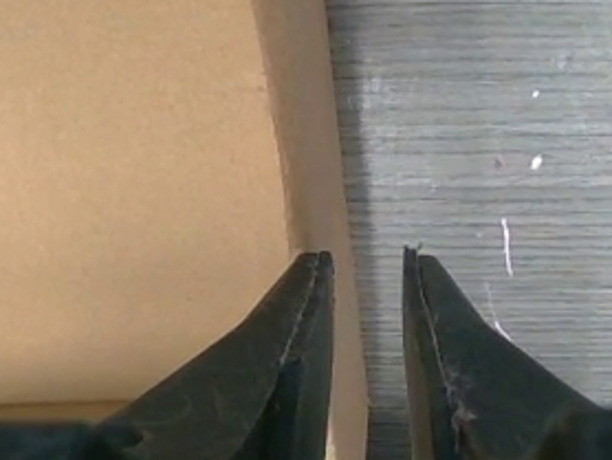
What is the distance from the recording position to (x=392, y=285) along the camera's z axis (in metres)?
0.226

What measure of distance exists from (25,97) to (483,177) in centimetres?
11.1

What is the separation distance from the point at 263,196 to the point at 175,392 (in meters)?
0.128

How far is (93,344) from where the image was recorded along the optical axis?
0.809 ft

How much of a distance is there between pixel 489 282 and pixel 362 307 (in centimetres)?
3.4

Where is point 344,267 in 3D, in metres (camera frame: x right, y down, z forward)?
(0.010, 0.009, 0.210)

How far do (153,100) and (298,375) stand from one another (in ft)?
0.400

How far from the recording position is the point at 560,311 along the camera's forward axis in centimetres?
22.4

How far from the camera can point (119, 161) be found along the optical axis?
21.5cm

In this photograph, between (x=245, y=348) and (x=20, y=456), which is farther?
(x=245, y=348)

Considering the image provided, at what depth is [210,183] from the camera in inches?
8.49

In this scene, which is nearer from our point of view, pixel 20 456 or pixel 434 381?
pixel 20 456

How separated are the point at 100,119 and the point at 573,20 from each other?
113 mm

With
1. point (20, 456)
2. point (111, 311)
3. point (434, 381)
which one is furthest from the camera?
point (111, 311)

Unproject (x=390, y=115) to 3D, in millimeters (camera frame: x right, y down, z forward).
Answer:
(20, -27, 200)

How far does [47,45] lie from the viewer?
20.1cm

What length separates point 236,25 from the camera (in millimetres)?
193

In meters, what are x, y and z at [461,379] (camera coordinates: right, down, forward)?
(0.016, 0.015, 0.089)

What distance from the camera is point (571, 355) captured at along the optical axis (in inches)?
9.09

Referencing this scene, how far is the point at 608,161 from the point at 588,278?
0.111 feet

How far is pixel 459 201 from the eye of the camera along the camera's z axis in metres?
0.210

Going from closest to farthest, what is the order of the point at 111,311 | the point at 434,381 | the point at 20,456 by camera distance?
the point at 20,456 < the point at 434,381 < the point at 111,311
